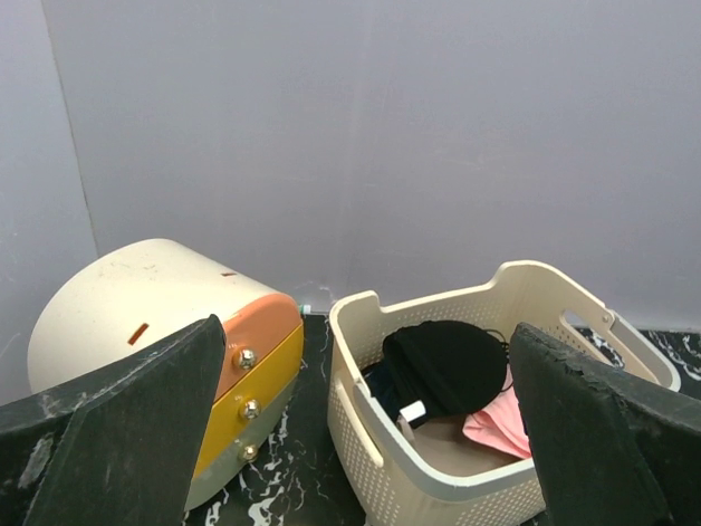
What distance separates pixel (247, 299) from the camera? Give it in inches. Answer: 18 inches
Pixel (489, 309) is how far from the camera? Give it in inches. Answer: 28 inches
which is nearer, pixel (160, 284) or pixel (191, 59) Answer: pixel (160, 284)
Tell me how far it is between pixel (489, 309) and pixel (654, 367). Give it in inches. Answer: 9 inches
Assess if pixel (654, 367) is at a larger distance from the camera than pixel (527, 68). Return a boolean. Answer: false
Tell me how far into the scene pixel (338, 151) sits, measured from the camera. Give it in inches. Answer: 28 inches
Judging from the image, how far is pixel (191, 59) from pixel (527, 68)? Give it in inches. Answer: 17 inches
